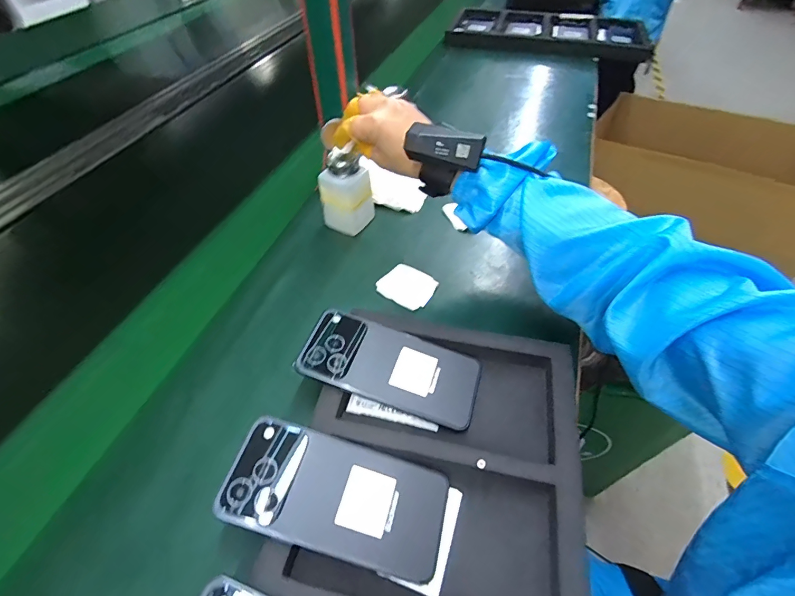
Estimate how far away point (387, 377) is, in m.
0.378
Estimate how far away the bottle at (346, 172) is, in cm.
51.2
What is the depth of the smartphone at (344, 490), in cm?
30.6
